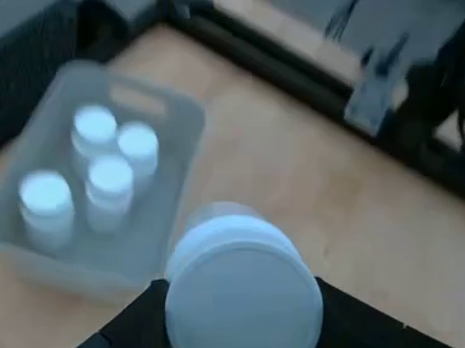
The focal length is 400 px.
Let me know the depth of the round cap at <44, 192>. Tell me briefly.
Looking through the camera, the round cap at <44, 192> is about 29.0 centimeters away.

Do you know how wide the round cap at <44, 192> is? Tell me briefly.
The width of the round cap at <44, 192> is 3.5 centimeters.

